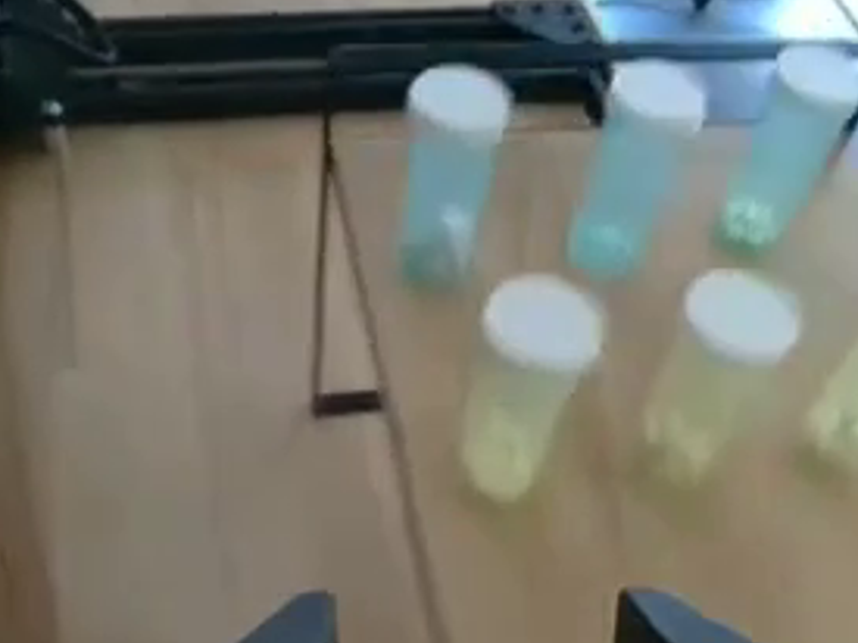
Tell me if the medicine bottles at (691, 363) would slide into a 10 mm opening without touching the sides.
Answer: Nope
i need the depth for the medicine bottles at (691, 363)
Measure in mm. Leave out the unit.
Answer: 240
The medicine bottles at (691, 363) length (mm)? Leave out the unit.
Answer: 53
